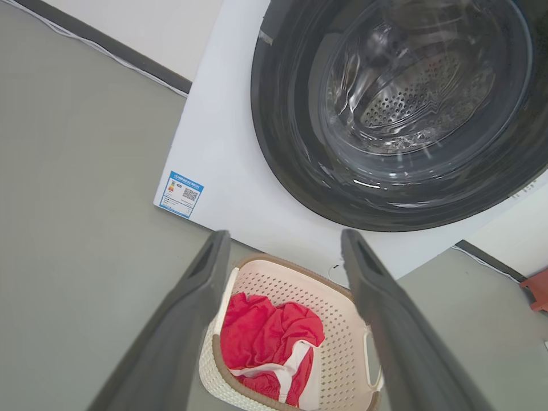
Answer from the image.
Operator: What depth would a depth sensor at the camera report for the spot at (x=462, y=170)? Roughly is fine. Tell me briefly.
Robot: It's 456 millimetres away.
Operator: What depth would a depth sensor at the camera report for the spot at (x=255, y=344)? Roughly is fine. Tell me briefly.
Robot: It's 511 millimetres away.
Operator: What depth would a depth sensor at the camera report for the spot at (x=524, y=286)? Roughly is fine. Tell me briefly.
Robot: It's 1363 millimetres away.
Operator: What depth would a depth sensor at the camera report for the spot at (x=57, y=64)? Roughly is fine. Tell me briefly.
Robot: It's 822 millimetres away.
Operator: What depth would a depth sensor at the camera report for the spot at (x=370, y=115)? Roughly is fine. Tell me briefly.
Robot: It's 464 millimetres away.
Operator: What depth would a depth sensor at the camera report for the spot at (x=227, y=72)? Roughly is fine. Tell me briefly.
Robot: It's 407 millimetres away.
